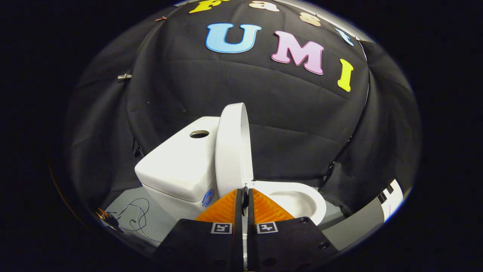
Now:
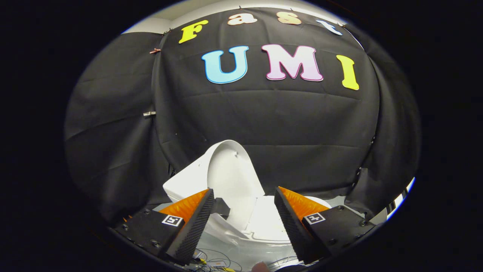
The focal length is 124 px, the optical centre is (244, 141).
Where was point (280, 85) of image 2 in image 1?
[281, 68]
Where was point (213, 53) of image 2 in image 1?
[222, 25]
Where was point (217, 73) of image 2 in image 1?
[219, 42]
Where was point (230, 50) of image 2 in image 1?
[241, 25]
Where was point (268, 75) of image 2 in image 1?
[273, 56]
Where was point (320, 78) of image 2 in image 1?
[321, 72]
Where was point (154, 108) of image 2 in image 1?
[132, 71]
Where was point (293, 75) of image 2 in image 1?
[297, 63]
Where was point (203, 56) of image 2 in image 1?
[209, 26]
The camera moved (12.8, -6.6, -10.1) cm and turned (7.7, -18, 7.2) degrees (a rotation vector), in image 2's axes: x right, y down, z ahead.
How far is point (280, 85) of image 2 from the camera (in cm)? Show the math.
In image 1: (281, 68)
Lens distortion: too large to triangulate
Estimated depth ≈ 66.6 cm
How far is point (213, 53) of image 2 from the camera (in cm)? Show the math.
In image 1: (222, 25)
Lens distortion: too large to triangulate
Estimated depth ≈ 65.4 cm
